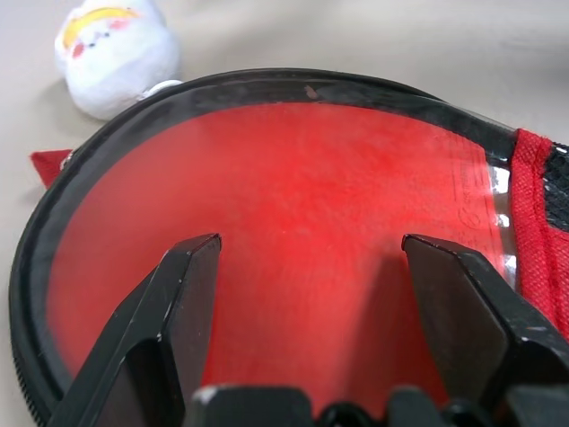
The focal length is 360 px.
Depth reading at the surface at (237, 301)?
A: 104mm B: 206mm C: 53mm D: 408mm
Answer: A
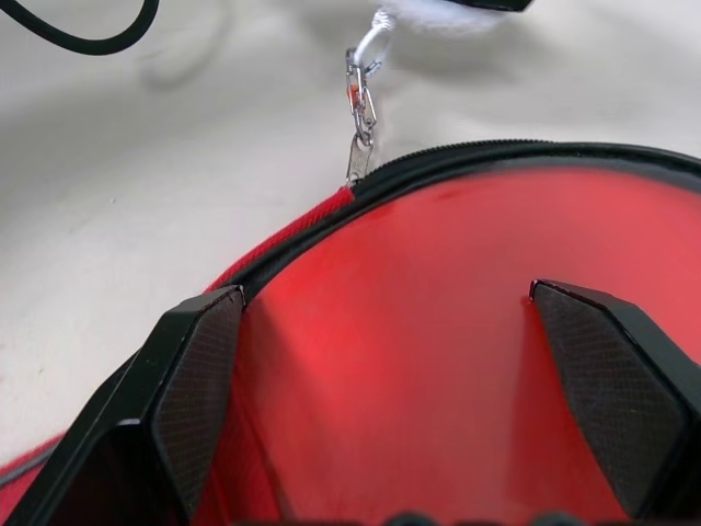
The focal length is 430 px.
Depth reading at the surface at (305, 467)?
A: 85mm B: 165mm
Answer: A
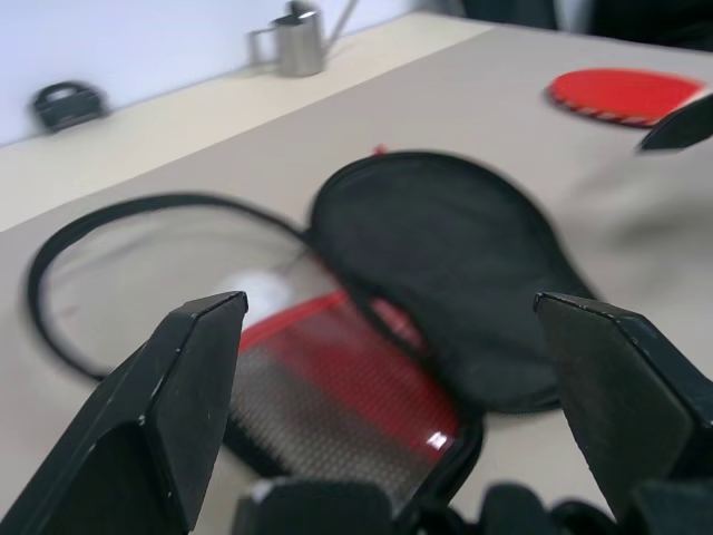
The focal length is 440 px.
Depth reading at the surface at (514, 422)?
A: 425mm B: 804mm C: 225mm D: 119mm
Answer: C
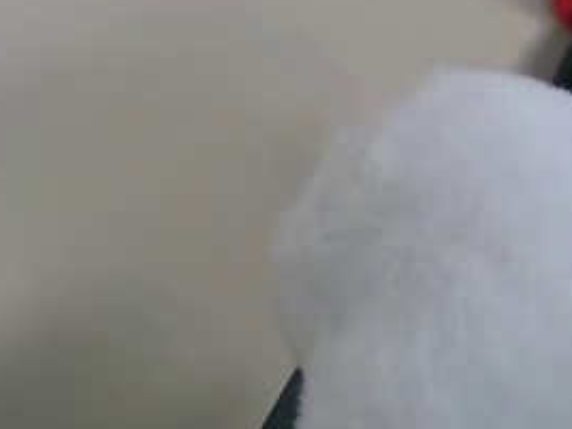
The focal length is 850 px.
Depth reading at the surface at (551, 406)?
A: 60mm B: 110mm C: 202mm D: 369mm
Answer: A
